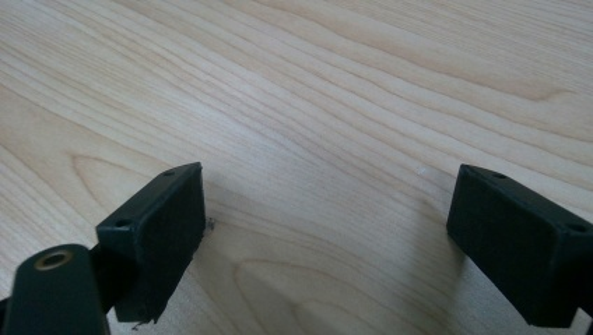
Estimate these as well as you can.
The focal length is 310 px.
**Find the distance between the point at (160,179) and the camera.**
In camera coordinates, the point at (160,179) has a depth of 7.8cm.

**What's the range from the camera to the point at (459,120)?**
From the lens, the point at (459,120) is about 12.1cm away.

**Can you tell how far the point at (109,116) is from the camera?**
The depth of the point at (109,116) is 12.4cm.

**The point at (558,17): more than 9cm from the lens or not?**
yes

